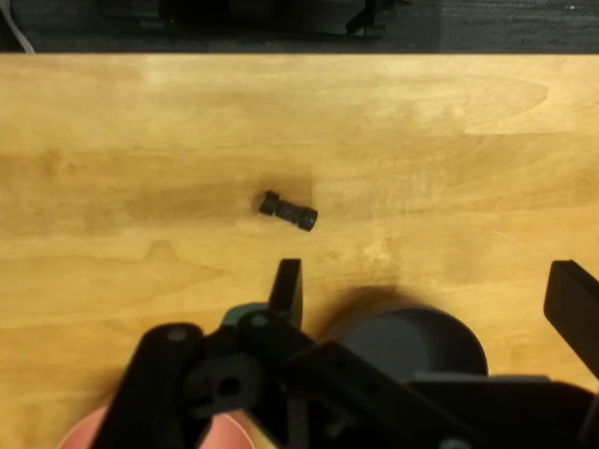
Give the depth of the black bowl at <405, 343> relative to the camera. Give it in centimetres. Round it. 46 cm
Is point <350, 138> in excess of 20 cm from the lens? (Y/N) Y
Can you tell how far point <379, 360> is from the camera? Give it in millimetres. 464 mm
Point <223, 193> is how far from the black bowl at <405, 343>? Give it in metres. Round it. 0.24 m
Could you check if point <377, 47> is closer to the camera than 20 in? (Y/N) N
